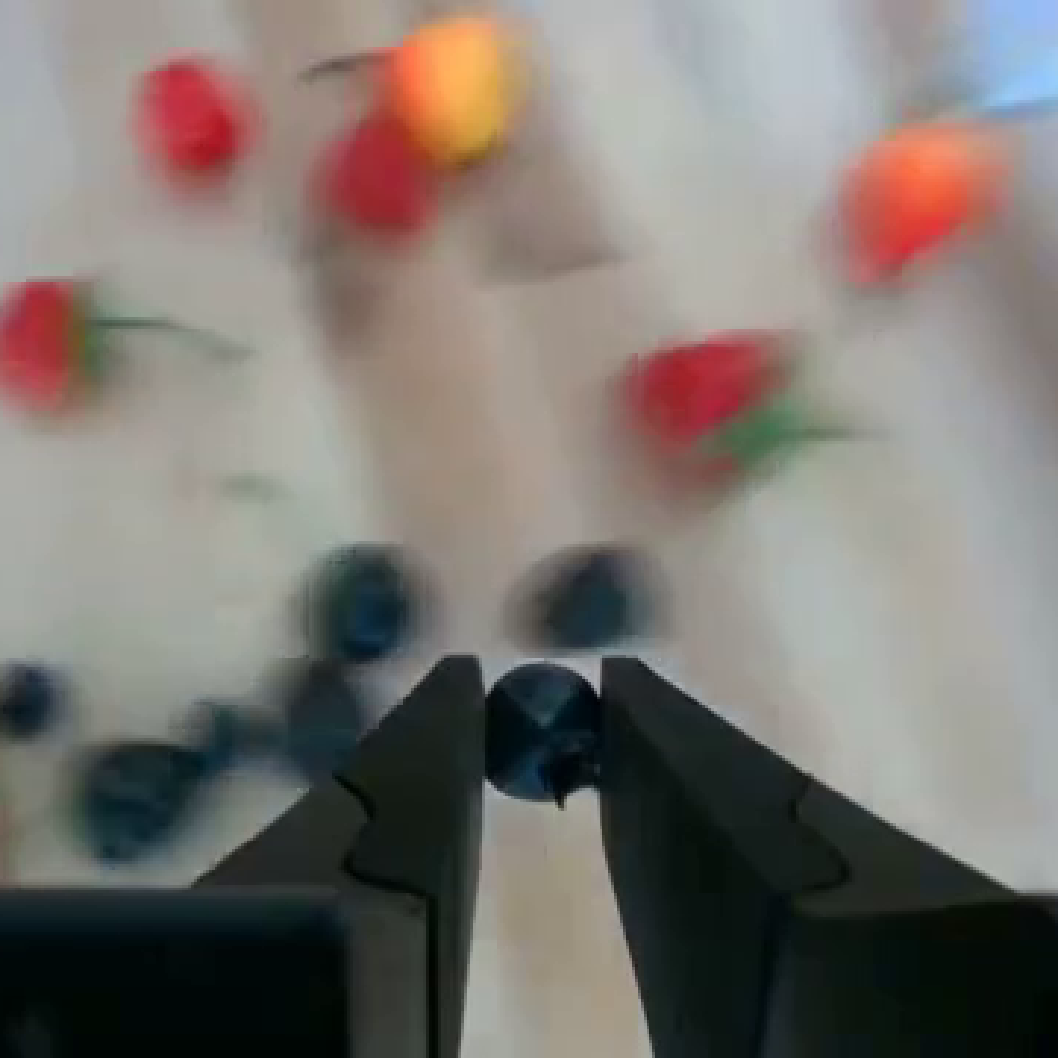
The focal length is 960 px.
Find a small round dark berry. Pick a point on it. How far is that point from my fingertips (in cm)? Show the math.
Where the fingertips would meet: at (544, 697), depth ≈ 10.9 cm
Small round dark berry: at (542, 730), depth ≈ 10.4 cm
Forward = object depth - fingertip depth = 10.4 - 10.9 = -0.5 cm
Right of the fingertips ≈ -0.1 cm
Down from the fingertips ≈ 0.3 cm
Distance = sqrt(forward^2 + right^2 + down^2) = sqrt((-0.5)^2 + (-0.1)^2 + 0.3^2) = 0.6 cm
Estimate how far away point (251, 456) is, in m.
0.212
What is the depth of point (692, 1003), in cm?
7.4
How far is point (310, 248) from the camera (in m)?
0.227
